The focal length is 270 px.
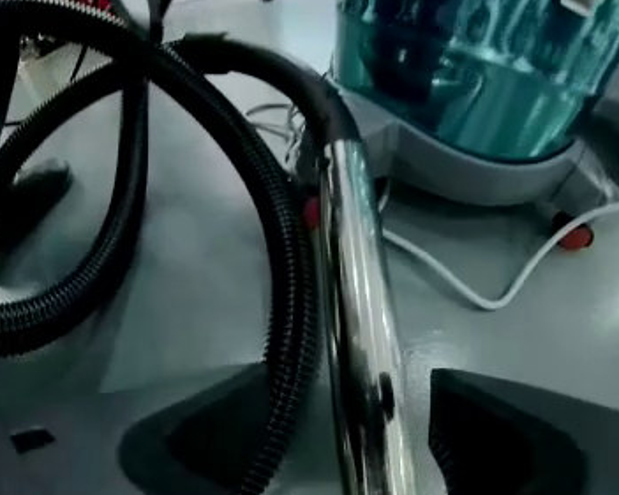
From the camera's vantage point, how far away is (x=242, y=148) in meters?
0.16

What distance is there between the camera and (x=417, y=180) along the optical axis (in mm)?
243

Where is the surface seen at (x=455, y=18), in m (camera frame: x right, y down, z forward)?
(0.100, -0.167, 0.137)

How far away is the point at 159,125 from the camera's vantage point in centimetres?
43.7

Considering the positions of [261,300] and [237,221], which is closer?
[261,300]

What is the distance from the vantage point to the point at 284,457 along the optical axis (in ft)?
0.58

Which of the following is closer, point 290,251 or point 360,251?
point 360,251

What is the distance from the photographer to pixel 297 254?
0.18 m

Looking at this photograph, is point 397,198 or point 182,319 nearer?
point 182,319

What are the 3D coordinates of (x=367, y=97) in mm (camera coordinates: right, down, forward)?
(52, -143, 228)

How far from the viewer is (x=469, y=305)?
0.23 m

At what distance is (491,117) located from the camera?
0.18 meters

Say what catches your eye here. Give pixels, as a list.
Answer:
- wand (367, 455)

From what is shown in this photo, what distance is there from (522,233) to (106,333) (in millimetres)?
482

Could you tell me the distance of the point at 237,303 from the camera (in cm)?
24.6

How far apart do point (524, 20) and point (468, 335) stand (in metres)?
0.27

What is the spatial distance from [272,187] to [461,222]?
0.23 meters

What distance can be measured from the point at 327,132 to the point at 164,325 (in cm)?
22.1
